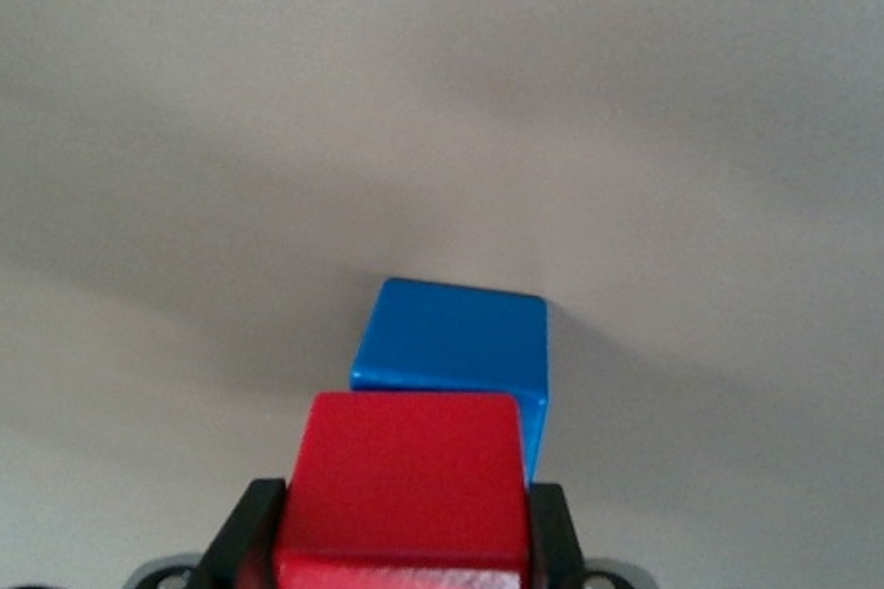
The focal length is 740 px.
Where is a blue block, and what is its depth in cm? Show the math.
Pixel: (437, 336)
Endpoints: (369, 326), (547, 393)
Apparent size = √((547 - 369)² + (393 - 326)²) = 190 px
Actual size ≈ 5.2 cm
Depth = focal length × actual size / apparent size = 740 × 5.2 / 190 = 20.3 cm
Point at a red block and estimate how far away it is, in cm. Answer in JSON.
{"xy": [402, 532], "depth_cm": 14.2}
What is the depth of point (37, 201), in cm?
22.2
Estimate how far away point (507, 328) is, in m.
0.21
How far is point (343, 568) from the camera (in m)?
0.14
